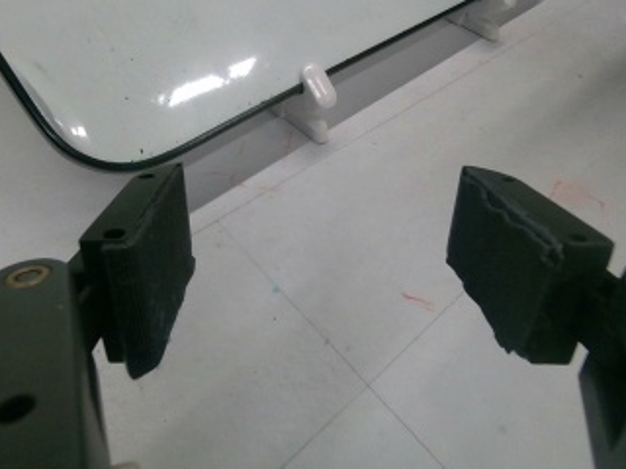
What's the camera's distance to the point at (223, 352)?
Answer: Roughly 15.2 centimeters.
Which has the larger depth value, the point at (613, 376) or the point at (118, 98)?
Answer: The point at (118, 98).
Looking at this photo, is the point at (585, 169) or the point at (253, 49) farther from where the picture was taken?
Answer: The point at (585, 169).
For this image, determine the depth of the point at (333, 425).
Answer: Roughly 14.2 centimeters.
